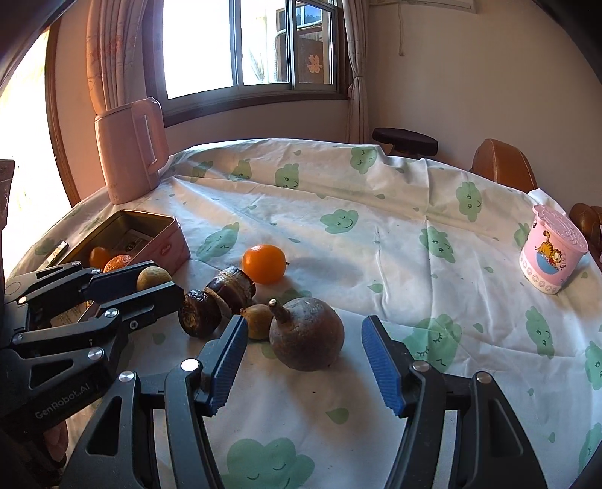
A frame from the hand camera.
Input: Suppose the picture is spun 180°: on which side of the pink kettle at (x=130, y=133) does the round orange at (x=264, y=262) land, right or left?
Output: left
Input: Told to pick the object farther left in the photo, which should the robot choose: the pink kettle or the round orange at (x=264, y=262)?
Output: the pink kettle
